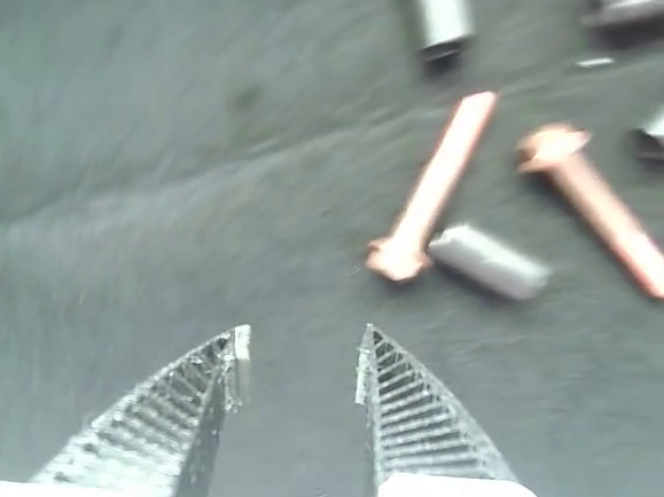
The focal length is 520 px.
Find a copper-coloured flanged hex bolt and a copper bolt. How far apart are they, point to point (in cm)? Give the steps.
Copper-coloured flanged hex bolt: pixel (551, 150), depth ≈ 18.3 cm
Copper bolt: pixel (397, 257), depth ≈ 17.7 cm
Difference across the image ≈ 6.6 cm
Depth difference = 18.3 - 17.7 = 0.6 cm
Straight-line distance = √(difference across the image² + depth difference²) = √(6.6² + 0.6²) = 6.6 cm
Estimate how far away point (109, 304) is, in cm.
18.9
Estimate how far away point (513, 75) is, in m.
0.186
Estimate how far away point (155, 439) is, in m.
0.080
